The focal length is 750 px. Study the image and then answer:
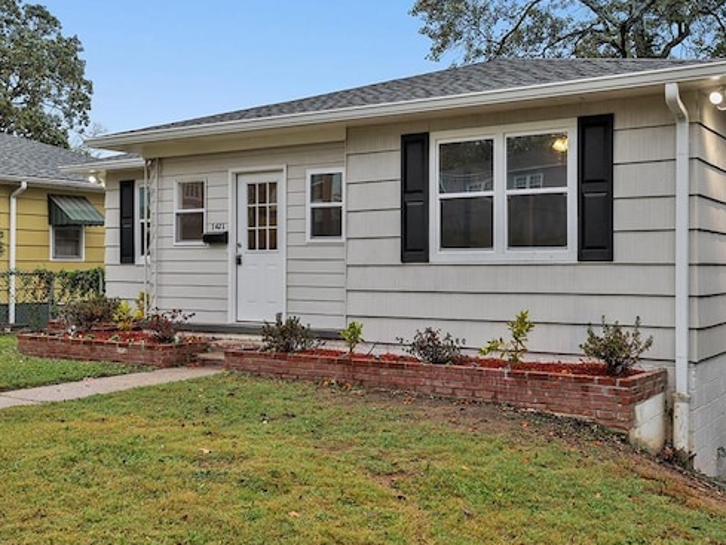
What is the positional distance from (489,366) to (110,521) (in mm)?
4173

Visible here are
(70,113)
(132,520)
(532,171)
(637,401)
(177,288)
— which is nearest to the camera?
(132,520)

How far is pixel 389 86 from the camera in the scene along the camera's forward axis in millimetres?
9746

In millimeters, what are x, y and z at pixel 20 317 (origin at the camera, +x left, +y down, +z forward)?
(6473, 843, 14449)

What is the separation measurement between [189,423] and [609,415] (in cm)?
329

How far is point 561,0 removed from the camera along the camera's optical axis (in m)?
22.4

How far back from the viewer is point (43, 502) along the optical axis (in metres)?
3.79

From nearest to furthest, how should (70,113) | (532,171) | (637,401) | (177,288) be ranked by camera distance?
(637,401), (532,171), (177,288), (70,113)

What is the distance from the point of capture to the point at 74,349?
30.5 feet

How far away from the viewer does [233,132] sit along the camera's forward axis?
9.39 meters

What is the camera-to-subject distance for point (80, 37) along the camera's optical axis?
32.1m

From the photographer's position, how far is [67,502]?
3797mm

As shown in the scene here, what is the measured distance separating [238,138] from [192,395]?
4079 millimetres

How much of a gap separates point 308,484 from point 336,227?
5579 mm

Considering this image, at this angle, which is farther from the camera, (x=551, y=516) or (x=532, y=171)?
(x=532, y=171)

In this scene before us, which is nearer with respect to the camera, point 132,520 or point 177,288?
point 132,520

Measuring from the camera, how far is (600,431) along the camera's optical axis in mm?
5874

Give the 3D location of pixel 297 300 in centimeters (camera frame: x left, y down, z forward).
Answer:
(84, 36, 970)

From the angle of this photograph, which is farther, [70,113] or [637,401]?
[70,113]

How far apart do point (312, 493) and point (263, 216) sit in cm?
636

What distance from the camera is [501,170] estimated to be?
7577mm

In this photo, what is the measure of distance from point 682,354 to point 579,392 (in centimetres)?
112

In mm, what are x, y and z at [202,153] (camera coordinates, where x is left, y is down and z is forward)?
(2175, -1616, 10282)
